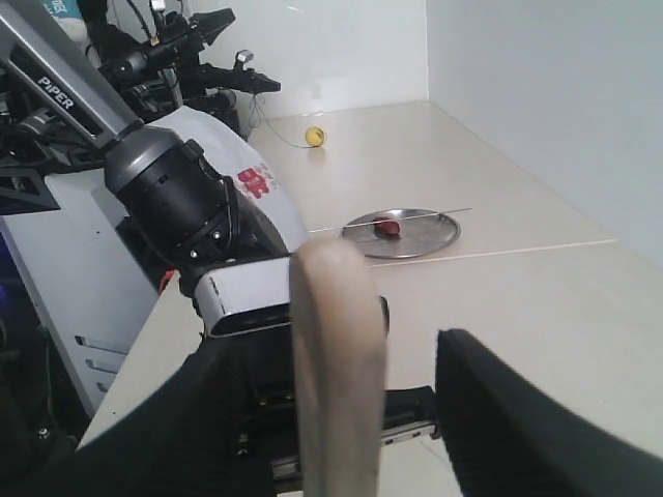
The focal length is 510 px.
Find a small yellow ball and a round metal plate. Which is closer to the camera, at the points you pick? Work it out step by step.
Small yellow ball: pixel (313, 136), depth ≈ 151.1 cm
Round metal plate: pixel (403, 233), depth ≈ 86.5 cm
Compare the depths: 86.5 < 151.1
Answer: round metal plate
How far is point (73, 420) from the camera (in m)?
1.403
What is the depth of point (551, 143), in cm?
94.6
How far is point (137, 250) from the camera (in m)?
1.272
